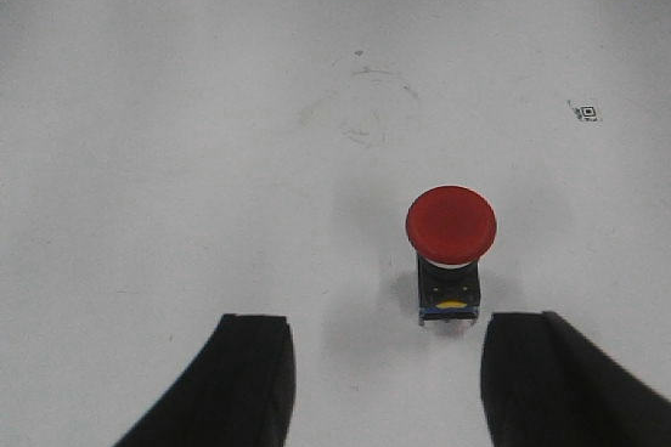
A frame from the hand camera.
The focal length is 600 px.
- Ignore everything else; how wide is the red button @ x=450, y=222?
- approximately 3.7 cm
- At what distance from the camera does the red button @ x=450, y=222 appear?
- approximately 25.3 cm
